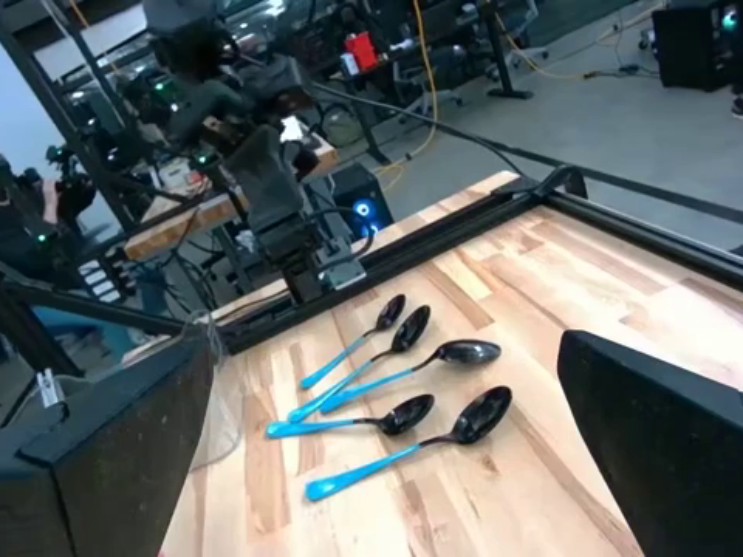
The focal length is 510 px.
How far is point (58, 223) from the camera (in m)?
1.93
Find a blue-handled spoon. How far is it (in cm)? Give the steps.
Location: (482, 415)
Edges: (317, 501), (510, 401)
Size in pixels = √((510 - 317)² + (501 - 401)²) = 217 px
Physical size ≈ 19.2 cm
Distance from the camera = focal length · physical size / size in pixels = 510 · 19.2 / 217 = 45.1 cm
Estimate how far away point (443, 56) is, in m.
5.22
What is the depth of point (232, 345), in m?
0.74
